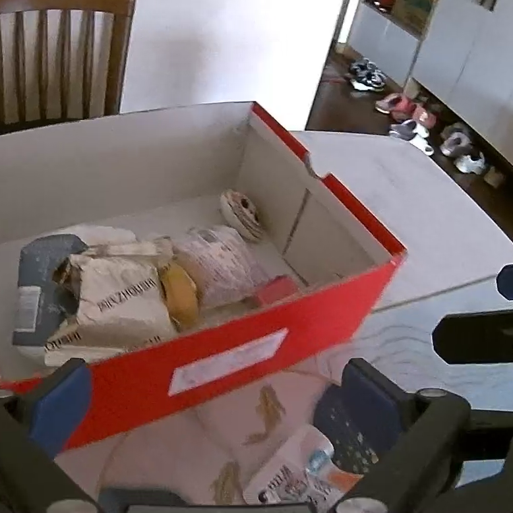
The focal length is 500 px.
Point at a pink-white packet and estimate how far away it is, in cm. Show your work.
Pixel: (223, 261)
Edge pixels: (199, 228), (238, 303)
Span in the image = sqrt((238 - 199)^2 + (303 - 228)^2) = 85 px
Physical span: about 7.0 cm
Depth = focal length * physical span / span in the image = 500 * 7.0 / 85 = 41.2 cm
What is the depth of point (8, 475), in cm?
6.7
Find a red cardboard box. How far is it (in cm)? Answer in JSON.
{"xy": [223, 363], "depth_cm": 30.3}
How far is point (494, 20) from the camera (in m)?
1.900
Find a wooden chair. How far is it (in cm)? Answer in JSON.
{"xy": [32, 53], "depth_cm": 103.1}
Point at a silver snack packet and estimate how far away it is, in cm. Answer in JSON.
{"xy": [118, 297], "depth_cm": 28.9}
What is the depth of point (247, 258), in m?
0.397
